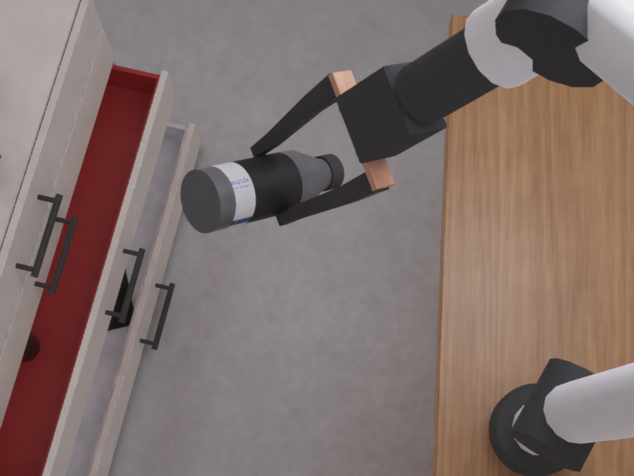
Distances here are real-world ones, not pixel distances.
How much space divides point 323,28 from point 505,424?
1.324 m

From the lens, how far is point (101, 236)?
1.957 metres

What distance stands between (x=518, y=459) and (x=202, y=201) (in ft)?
1.617

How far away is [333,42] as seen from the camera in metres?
2.320

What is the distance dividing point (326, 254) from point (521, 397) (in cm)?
104.6

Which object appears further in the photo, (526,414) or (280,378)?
(280,378)

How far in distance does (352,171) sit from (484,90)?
1.520 m

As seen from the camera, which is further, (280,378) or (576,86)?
(280,378)

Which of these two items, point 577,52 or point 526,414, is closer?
point 577,52

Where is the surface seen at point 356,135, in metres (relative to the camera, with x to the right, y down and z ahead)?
(0.028, -0.073, 0.802)

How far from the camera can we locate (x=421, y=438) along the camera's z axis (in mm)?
2108

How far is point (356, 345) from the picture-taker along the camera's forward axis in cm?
215.4

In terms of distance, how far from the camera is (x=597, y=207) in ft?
4.181

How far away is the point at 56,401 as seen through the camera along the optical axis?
1882mm

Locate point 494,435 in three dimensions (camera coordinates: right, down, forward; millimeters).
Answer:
(184, 205, 1175)

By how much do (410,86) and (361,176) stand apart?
95 mm

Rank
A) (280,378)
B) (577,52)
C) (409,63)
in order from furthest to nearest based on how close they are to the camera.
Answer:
(280,378) > (409,63) > (577,52)

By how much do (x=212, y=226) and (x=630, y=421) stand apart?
0.343m

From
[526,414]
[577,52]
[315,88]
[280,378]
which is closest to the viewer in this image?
[577,52]

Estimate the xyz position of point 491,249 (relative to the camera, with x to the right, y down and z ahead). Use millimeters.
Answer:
(195, 13, 1261)

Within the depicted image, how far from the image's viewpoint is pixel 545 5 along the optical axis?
631mm

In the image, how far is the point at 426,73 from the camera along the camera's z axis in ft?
2.427

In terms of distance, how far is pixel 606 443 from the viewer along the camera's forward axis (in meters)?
1.205
